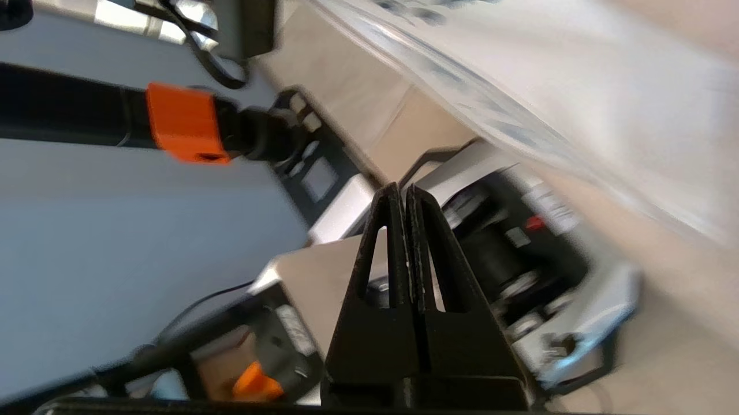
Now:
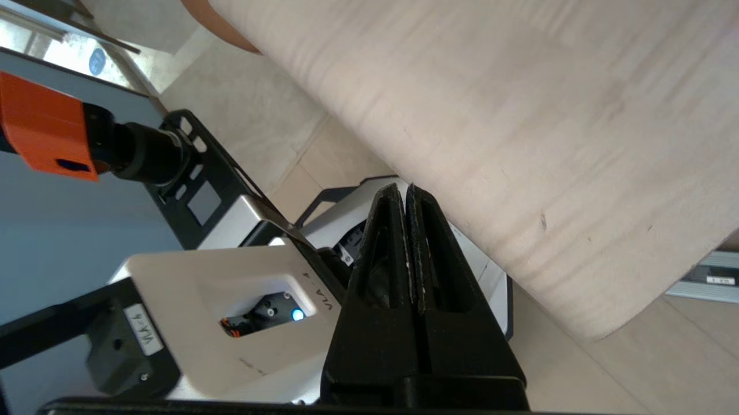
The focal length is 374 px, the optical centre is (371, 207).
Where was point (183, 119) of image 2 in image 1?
[296, 96]
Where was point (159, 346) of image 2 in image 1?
[309, 344]
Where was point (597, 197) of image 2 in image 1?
out of view
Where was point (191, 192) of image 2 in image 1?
[307, 167]
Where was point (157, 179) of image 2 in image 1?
[278, 157]
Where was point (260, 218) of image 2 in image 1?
[373, 197]
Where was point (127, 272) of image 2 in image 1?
[277, 275]
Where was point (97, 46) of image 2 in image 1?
[204, 11]
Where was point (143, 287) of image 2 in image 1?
[292, 290]
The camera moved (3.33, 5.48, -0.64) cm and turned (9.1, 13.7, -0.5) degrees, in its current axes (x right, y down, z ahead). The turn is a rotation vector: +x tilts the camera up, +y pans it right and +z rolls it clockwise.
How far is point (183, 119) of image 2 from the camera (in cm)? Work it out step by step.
In image 1: (296, 96)
Lens distortion: small
With the camera's turn undone = (296, 96) rotated by (-9.1, -13.7, 0.5) degrees = (202, 151)
Parallax in y = 151 - 119 = 32 px
Pixels from centre = 151 - 207 = -56 px
Depth = (focal length * move down - pixels from centre * move ahead) / parallax = (374 * 5.48 - (-56) * (-0.64)) / 32 = (2049.52 - 35.84) / 32 = 2013.68 / 32 = 62.9 cm
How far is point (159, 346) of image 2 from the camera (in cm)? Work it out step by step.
In image 1: (309, 344)
Lens distortion: small
With the camera's turn undone = (309, 344) rotated by (-9.1, -13.7, 0.5) degrees = (200, 429)
Parallax in y = 429 - 346 = 83 px
Pixels from centre = 429 - 207 = 222 px
Depth = (focal length * move down - pixels from centre * move ahead) / parallax = (374 * 5.48 - 222 * (-0.64)) / 83 = (2049.52 - (-142.08)) / 83 = 2191.6 / 83 = 26.4 cm
